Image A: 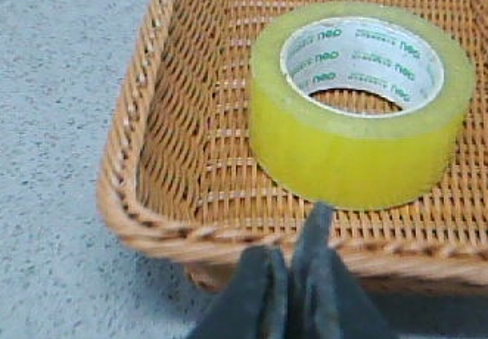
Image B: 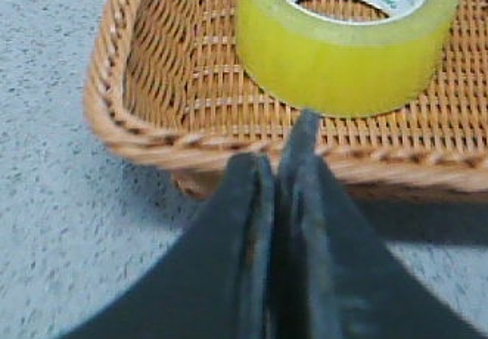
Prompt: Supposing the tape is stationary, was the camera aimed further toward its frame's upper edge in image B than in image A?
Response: No.

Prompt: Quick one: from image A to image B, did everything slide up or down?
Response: Up.

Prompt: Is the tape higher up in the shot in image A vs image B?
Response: No.

